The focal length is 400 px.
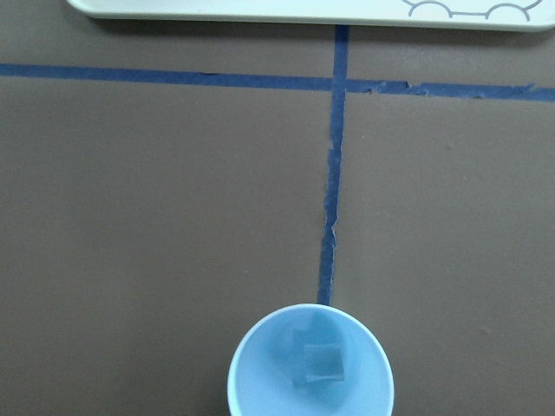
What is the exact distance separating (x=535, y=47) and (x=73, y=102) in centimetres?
33.6

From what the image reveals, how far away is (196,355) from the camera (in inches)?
10.61

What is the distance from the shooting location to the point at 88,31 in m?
0.303

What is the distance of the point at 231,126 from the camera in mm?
288

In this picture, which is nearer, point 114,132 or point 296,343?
point 296,343

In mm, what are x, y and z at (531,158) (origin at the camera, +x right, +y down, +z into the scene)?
(172, -33, 273)

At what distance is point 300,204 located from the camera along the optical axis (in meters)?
0.278

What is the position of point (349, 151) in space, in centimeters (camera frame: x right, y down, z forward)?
(4.9, -3.9, 28.1)

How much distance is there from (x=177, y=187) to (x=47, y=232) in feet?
0.323

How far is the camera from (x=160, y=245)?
0.280m

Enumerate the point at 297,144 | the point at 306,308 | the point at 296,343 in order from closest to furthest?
1. the point at 306,308
2. the point at 296,343
3. the point at 297,144

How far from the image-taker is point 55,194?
28.9 cm

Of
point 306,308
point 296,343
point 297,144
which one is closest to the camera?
point 306,308

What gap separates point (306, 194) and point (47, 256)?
188mm

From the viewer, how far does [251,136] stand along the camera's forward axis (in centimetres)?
28.6

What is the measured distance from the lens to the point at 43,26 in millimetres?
306

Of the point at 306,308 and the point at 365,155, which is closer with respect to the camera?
the point at 306,308

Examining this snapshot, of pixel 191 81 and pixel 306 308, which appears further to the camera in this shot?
pixel 191 81

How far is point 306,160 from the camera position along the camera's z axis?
0.924ft

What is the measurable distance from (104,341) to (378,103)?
0.826 feet

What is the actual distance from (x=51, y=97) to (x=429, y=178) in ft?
0.921

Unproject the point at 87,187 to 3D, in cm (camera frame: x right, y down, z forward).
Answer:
(-13.8, -1.4, 28.8)

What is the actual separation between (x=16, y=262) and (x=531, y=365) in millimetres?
356
